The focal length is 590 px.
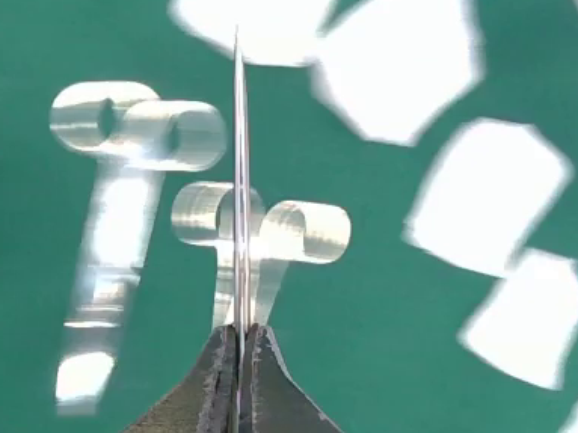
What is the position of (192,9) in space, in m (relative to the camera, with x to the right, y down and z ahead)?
(-0.039, -0.082, 0.236)

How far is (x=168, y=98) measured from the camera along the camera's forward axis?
0.783ft

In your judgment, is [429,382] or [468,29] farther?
[429,382]

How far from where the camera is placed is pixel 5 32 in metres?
0.212

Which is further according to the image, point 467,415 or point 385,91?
point 467,415

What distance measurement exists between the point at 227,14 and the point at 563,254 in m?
0.234

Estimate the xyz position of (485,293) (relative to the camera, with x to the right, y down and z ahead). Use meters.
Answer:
(0.107, 0.042, 0.322)

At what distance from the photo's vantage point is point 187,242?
250mm

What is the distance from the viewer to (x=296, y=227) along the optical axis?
10.63 inches

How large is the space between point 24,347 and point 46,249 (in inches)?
1.59

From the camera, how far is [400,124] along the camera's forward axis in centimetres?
28.4

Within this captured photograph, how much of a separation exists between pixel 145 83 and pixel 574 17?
23.3 cm

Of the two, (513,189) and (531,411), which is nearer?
(513,189)

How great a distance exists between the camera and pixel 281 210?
266 millimetres

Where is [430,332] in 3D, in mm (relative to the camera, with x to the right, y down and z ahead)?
(75, 61, 310)

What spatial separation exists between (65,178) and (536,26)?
246 mm

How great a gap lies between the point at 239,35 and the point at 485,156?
0.141 metres

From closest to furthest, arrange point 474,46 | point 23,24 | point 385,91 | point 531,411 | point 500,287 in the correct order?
point 23,24
point 385,91
point 474,46
point 500,287
point 531,411

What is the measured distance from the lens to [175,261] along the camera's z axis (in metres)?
0.249

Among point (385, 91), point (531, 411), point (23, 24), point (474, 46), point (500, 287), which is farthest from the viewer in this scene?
point (531, 411)

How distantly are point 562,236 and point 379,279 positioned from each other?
0.403 ft

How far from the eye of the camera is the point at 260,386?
0.100 meters

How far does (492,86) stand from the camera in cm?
30.3
